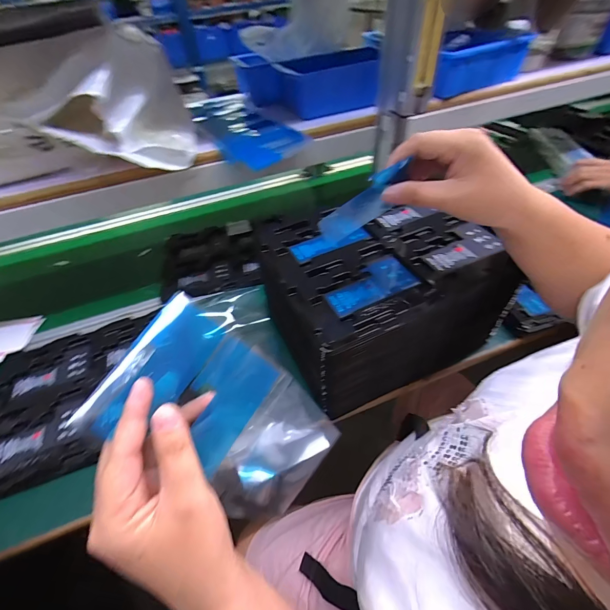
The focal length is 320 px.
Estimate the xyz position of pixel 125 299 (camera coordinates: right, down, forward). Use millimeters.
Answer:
(-339, -10, 598)

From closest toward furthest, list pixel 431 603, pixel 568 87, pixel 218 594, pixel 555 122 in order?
pixel 431 603
pixel 218 594
pixel 568 87
pixel 555 122

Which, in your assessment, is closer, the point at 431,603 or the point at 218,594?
the point at 431,603

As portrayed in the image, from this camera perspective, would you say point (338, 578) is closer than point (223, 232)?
Yes

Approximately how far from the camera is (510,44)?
0.51 meters

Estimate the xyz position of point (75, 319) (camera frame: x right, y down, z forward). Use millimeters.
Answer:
(-416, 26, 573)

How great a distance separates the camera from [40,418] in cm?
42.6

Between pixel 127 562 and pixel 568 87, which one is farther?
pixel 568 87

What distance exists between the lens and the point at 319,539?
1.593ft

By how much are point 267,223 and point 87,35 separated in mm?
423

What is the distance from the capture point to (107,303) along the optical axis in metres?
0.60

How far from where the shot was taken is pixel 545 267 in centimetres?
31.2

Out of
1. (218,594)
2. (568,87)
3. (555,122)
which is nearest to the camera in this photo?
(218,594)

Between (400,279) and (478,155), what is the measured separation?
14.0cm

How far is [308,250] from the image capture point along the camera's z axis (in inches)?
15.69

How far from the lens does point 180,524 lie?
0.18m

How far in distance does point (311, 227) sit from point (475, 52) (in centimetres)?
39.9

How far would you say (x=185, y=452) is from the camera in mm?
197

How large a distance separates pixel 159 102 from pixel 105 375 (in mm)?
407

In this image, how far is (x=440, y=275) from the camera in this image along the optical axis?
1.153 ft

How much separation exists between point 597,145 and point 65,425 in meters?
1.37

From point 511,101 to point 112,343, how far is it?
0.81 m

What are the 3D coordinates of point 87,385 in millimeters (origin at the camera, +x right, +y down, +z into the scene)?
(-315, 117, 458)
